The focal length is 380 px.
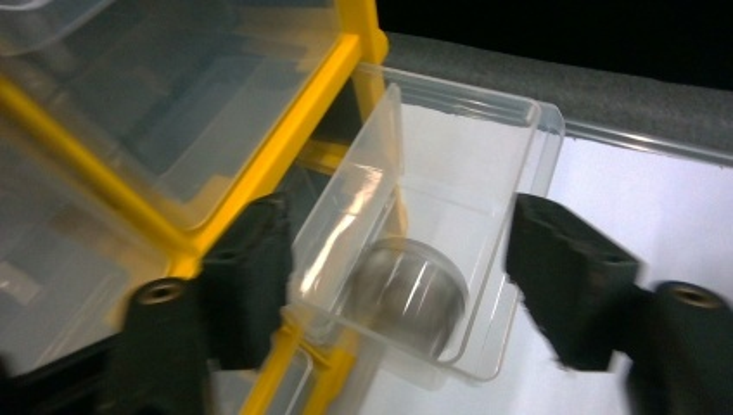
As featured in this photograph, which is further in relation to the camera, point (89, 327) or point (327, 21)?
point (327, 21)

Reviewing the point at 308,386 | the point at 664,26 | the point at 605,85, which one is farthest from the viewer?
the point at 605,85

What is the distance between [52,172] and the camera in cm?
8.2

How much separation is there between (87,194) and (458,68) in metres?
1.32

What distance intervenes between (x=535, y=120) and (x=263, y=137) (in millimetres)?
114

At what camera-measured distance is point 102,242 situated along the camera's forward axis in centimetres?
10.1

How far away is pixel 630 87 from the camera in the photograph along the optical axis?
1.13 metres

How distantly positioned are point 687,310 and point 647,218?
13.36 inches

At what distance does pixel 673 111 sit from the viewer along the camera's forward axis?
3.501 ft

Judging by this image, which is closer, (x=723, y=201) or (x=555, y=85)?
(x=723, y=201)

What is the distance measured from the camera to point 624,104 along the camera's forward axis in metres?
1.10

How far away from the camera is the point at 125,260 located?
0.352ft

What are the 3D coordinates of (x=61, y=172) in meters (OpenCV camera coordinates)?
(-0.068, -0.008, 0.083)

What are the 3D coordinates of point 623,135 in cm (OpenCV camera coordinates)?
(72.6, -20.0, 104.3)

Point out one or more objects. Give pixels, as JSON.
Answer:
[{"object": "drawer", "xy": [467, 156]}]

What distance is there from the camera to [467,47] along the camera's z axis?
1.31 metres

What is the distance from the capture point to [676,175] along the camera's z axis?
0.35m

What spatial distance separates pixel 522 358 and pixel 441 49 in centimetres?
124.6
